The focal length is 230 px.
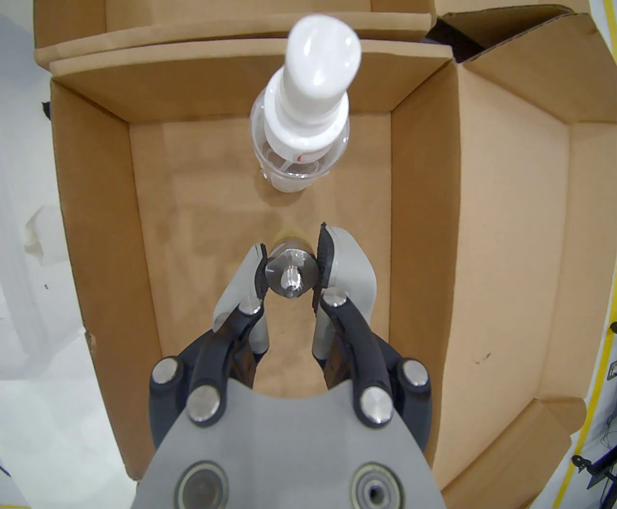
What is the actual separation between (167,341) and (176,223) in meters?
0.101

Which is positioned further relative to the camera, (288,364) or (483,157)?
(288,364)

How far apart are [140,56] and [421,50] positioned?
0.459 ft

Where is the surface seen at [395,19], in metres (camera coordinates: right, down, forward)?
(0.049, -0.116, 0.108)

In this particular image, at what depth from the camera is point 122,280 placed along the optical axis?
0.507 ft

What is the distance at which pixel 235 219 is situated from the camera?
0.600 feet

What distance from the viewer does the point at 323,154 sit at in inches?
3.20

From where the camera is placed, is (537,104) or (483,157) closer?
(483,157)

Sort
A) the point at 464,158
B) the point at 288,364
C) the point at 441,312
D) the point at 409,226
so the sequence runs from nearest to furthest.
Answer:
the point at 464,158
the point at 441,312
the point at 409,226
the point at 288,364

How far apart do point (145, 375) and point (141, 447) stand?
0.168 feet

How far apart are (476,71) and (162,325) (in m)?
0.281

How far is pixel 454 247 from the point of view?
133mm

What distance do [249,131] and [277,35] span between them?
7.2cm

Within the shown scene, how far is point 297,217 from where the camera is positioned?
186 mm

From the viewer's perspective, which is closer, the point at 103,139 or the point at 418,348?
the point at 103,139

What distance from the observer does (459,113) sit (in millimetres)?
118

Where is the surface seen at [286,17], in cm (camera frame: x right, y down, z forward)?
(-0.7, -11.2, 10.6)

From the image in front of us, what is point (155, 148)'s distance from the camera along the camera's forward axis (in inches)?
6.70

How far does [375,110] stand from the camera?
0.172 m

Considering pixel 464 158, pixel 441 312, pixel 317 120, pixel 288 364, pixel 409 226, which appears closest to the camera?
pixel 317 120

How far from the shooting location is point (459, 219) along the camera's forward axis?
12.8cm

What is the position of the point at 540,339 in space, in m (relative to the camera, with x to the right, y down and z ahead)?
(0.258, 0.100, 0.224)

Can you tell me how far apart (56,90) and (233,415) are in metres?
0.173
